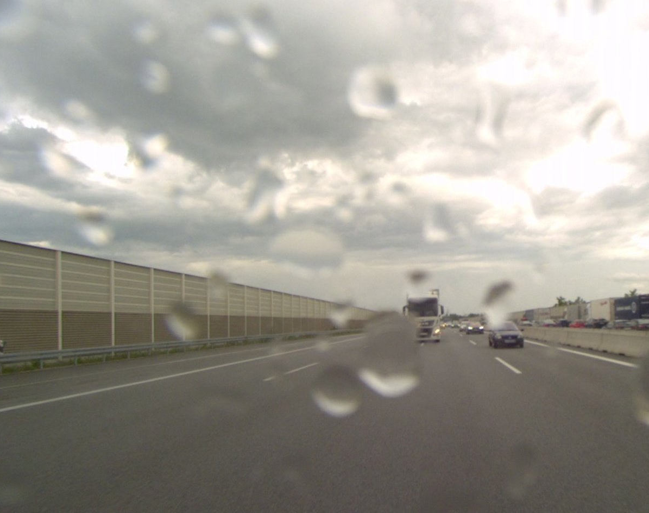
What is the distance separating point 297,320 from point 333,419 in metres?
59.7

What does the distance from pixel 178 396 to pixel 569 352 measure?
52.0 ft

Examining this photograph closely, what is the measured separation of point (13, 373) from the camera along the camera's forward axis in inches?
932

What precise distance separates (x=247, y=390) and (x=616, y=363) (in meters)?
11.6

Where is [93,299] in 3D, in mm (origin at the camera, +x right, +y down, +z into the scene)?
(-12061, 2627, 30837)

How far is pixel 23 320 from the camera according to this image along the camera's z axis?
2612cm

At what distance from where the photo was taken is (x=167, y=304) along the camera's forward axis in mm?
37868

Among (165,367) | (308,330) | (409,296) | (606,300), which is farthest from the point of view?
(308,330)

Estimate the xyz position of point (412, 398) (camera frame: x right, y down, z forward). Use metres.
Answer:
(1.92, 3.02, 10.17)

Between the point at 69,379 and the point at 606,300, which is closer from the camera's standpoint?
the point at 69,379

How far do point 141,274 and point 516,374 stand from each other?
27668 mm

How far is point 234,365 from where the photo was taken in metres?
22.0

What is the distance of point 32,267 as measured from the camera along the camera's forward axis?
27245 mm

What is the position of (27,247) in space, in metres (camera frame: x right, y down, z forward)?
(-13.06, -0.09, 27.02)

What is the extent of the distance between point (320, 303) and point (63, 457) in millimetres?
74562

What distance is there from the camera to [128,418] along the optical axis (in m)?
10.2

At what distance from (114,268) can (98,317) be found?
10.8ft

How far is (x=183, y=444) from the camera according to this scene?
7.39 meters

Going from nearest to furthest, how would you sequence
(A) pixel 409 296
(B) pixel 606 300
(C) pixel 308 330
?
(A) pixel 409 296 < (B) pixel 606 300 < (C) pixel 308 330

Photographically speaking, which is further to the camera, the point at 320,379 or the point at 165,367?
the point at 165,367

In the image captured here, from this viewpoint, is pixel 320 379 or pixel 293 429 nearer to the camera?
pixel 293 429

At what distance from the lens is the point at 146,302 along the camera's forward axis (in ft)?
117

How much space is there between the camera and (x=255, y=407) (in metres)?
10.3
